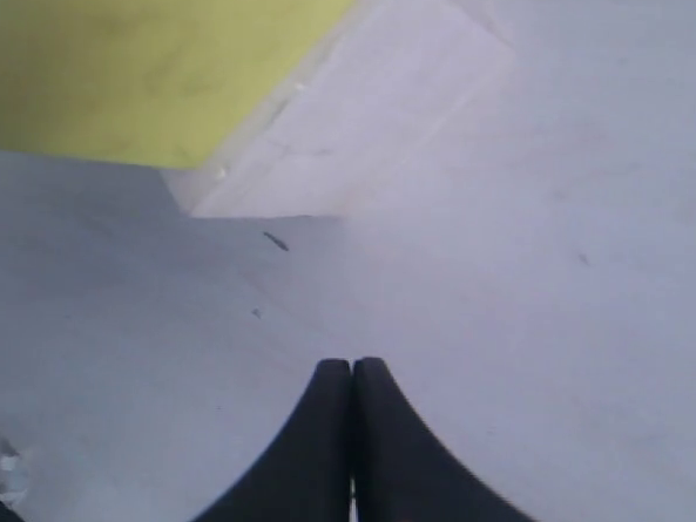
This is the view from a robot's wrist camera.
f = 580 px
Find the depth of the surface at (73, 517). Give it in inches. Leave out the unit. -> 13.0
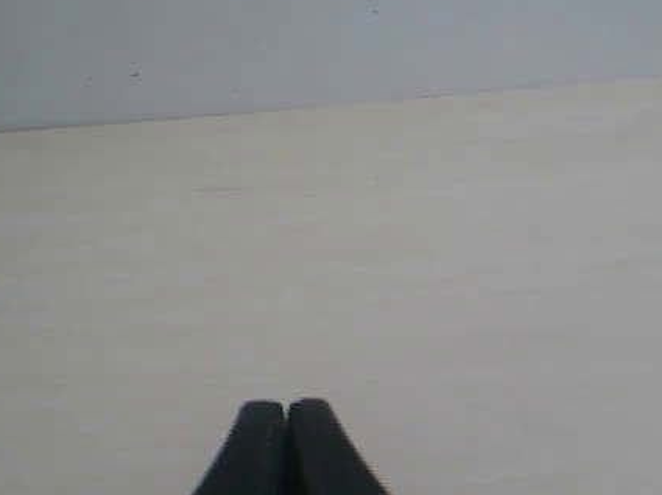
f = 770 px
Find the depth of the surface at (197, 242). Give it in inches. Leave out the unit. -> 19.8
